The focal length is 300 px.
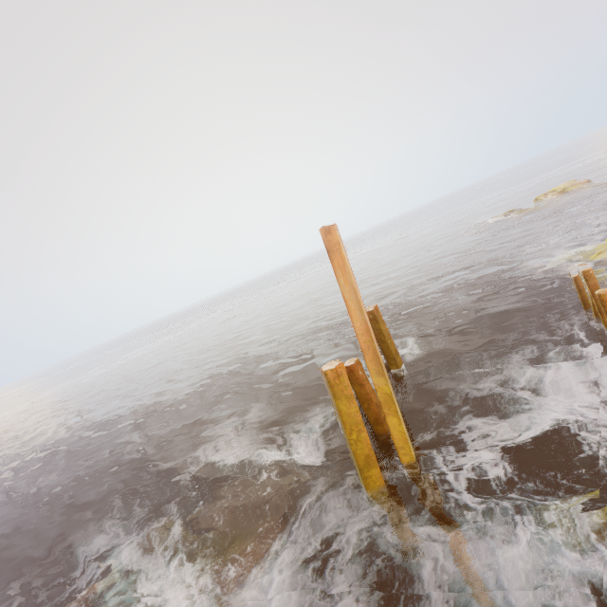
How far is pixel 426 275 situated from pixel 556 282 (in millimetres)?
12595

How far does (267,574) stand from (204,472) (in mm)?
6128

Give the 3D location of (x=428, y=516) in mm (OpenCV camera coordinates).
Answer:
(2488, 4248, 6055)

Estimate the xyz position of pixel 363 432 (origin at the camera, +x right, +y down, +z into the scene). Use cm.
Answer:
(114, 245, 573)

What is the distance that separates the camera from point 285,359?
64.2 ft

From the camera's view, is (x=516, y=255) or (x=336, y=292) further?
(x=336, y=292)

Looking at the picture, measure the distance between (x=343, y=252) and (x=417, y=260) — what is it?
104 feet

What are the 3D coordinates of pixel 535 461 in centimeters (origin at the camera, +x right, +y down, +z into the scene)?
(476, 324, 623)

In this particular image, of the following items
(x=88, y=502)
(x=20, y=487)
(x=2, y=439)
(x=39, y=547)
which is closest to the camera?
(x=39, y=547)

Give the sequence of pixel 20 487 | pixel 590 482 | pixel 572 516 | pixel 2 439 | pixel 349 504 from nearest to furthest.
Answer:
pixel 572 516
pixel 590 482
pixel 349 504
pixel 20 487
pixel 2 439

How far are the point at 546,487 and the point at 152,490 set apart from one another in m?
12.0

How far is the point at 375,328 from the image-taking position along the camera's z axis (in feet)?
32.9

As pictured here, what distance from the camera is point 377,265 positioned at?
4550 cm

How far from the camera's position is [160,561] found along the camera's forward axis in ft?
23.3

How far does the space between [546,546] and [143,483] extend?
12.9 m

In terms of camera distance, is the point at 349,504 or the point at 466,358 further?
the point at 466,358

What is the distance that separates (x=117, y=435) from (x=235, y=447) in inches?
470

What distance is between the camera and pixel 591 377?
7.75 metres

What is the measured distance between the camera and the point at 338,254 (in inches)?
226

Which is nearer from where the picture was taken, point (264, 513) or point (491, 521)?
point (491, 521)

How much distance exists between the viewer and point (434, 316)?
1616 cm

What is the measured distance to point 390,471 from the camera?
7508mm

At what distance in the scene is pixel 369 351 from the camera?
6.03 metres
